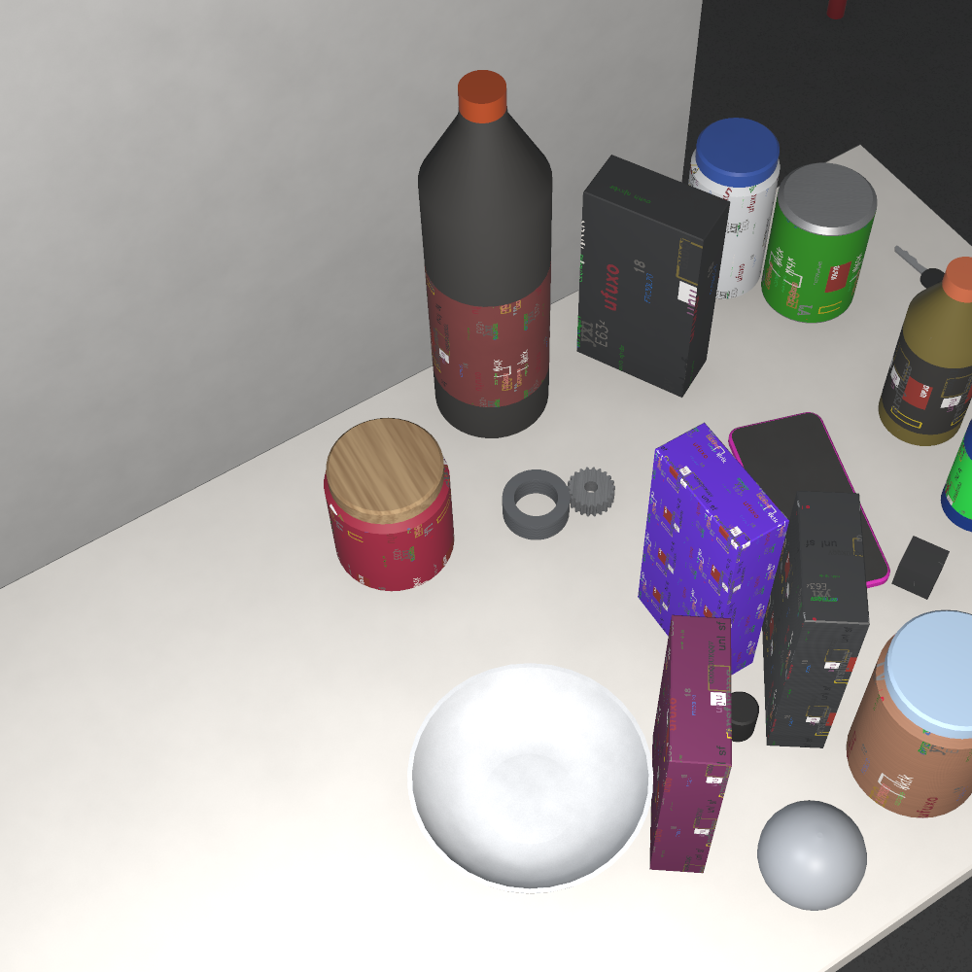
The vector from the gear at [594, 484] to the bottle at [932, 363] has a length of 255 mm.
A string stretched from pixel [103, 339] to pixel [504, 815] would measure 590 mm.
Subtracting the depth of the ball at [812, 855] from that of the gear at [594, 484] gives 215 mm.
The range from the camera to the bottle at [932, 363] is 1112 mm.
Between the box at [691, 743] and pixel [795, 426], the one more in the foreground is the box at [691, 743].
